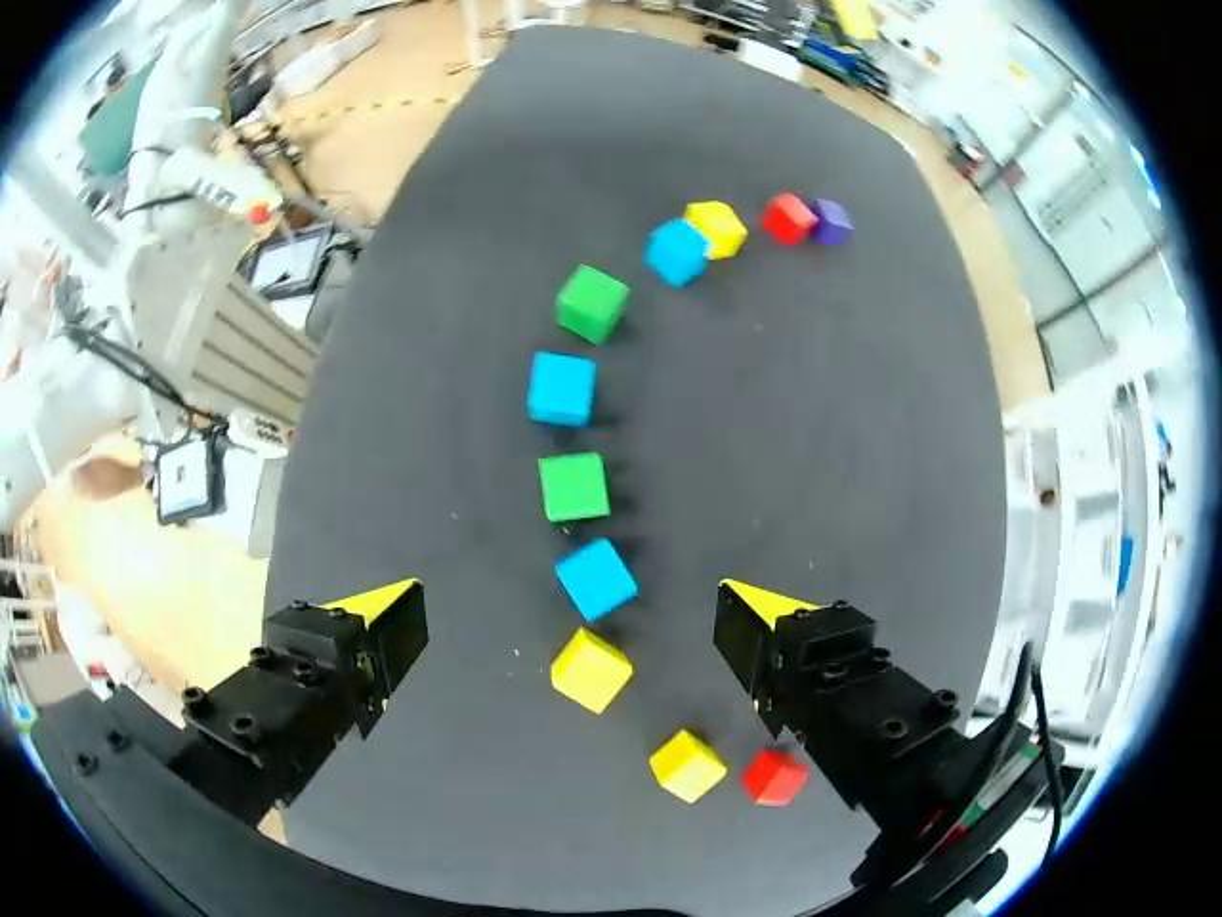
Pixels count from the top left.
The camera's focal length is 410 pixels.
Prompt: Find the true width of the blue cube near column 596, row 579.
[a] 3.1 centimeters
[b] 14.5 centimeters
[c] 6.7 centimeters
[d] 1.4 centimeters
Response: [a] 3.1 centimeters

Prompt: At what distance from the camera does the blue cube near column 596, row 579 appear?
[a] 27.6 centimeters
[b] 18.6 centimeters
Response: [b] 18.6 centimeters

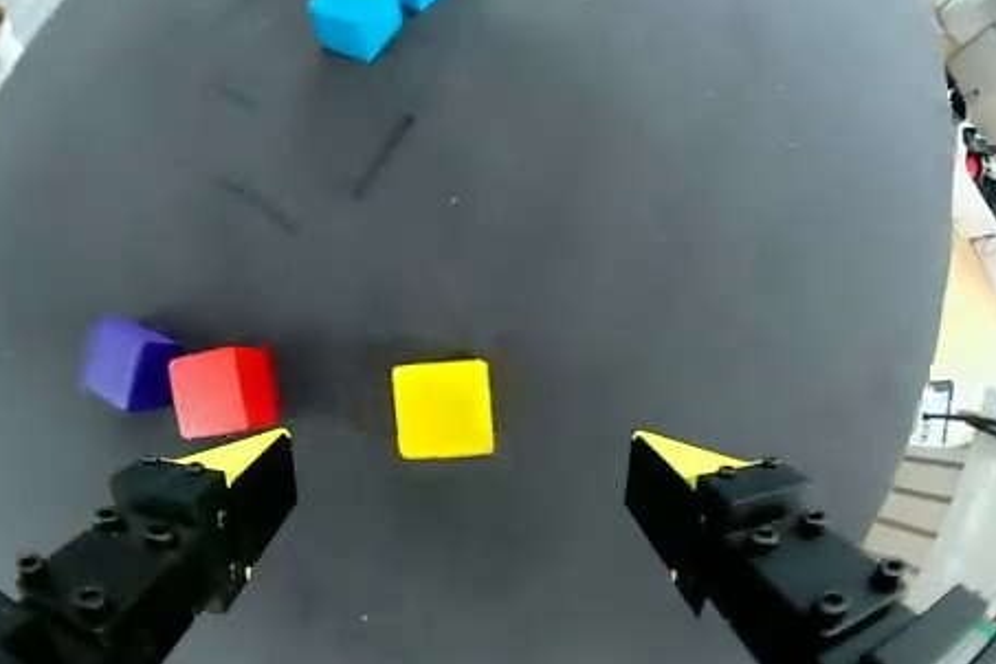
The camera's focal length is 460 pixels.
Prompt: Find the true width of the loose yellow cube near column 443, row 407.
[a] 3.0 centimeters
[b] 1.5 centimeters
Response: [a] 3.0 centimeters

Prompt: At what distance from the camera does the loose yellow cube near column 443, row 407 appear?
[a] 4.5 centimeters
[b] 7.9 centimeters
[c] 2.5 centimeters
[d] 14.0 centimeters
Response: [d] 14.0 centimeters

